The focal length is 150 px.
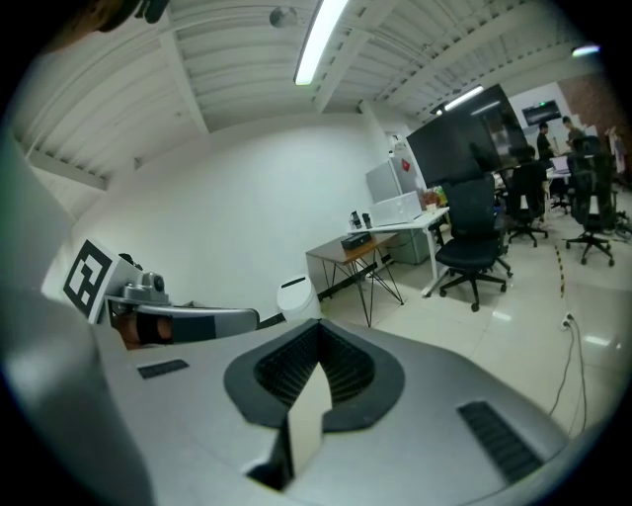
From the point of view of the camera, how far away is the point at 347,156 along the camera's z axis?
2081 mm

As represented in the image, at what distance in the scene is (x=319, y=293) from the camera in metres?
2.02

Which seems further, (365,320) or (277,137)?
(277,137)

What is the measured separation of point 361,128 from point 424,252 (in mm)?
2307

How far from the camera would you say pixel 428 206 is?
1311 millimetres

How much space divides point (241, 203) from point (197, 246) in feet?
2.47

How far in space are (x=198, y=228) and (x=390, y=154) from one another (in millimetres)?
2635

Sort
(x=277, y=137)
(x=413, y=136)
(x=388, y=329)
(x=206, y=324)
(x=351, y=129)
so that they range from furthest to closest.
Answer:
1. (x=351, y=129)
2. (x=277, y=137)
3. (x=413, y=136)
4. (x=388, y=329)
5. (x=206, y=324)

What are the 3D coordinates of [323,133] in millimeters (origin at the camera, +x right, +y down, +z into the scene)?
(78, -1749, 1946)

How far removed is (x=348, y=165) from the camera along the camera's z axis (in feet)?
6.86

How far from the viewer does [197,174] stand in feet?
4.72

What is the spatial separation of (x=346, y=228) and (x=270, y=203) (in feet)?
3.59

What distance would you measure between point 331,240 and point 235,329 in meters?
1.95

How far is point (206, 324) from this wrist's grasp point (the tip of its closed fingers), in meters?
0.09

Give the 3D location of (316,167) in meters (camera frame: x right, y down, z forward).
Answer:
(-0.025, -1.135, 1.934)

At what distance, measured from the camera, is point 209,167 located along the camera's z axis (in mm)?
1486

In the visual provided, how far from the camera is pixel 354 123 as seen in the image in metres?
2.12

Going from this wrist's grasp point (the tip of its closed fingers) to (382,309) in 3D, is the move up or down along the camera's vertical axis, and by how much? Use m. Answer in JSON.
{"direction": "down", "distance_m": 0.578}

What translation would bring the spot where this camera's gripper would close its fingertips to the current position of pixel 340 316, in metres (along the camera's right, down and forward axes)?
(0.252, 0.705, 1.467)

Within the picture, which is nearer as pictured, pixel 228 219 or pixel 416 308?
pixel 416 308

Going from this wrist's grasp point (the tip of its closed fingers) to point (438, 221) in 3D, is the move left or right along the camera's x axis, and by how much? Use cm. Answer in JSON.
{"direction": "right", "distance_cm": 111.8}

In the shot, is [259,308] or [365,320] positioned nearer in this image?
[365,320]

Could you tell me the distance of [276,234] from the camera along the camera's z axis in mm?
1799

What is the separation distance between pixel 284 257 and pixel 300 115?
215.1cm

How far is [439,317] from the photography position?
0.98 m

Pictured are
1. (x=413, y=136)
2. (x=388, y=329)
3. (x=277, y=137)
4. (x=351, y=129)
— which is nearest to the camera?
(x=388, y=329)

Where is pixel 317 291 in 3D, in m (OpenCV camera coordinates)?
(-0.011, 0.579, 2.006)
